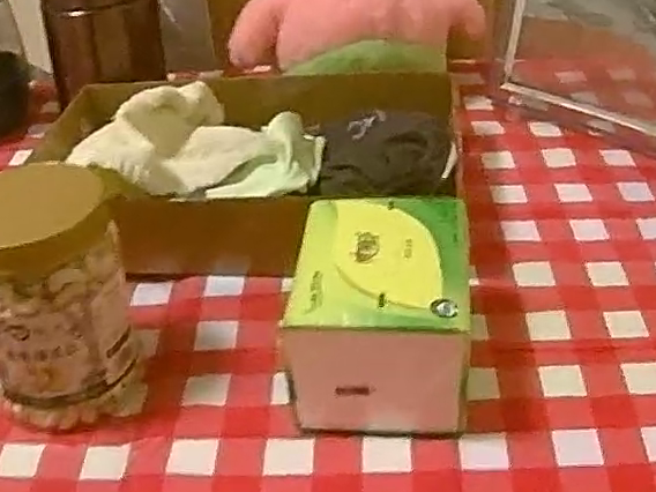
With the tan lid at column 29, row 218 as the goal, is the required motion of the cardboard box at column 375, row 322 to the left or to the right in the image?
Left

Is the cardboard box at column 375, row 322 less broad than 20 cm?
Yep

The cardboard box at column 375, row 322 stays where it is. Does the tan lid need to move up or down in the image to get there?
Down

